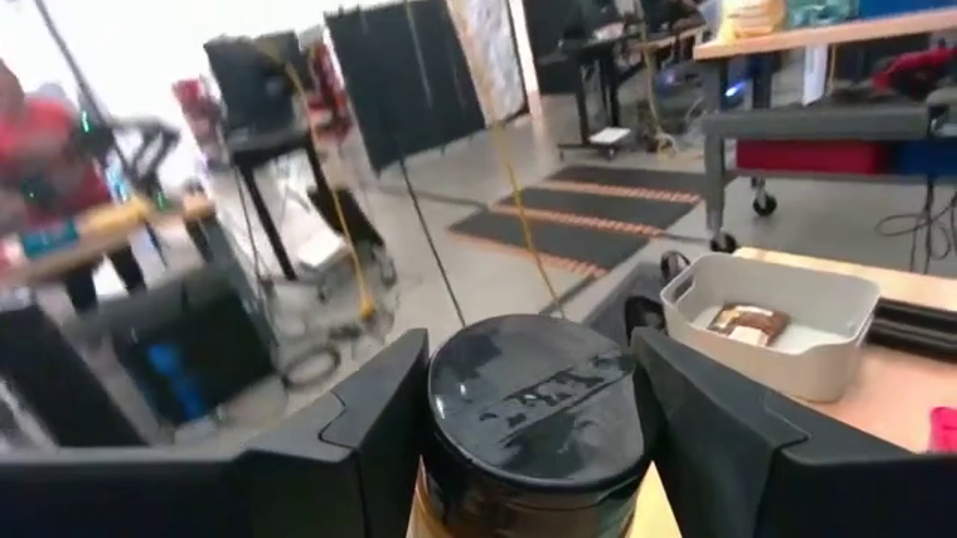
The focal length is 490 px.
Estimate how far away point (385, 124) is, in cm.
482.3
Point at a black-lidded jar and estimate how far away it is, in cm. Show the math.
Position in the image: (543, 432)
Opposite edges: (431, 426), (657, 426)
Span in pixels = 657 - 431 = 226 px
Real span ~ 4.0 cm
Distance = focal length * real span / span in pixels = 490 * 4.0 / 226 = 8.7 cm
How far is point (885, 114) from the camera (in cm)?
171.0
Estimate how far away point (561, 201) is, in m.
3.48
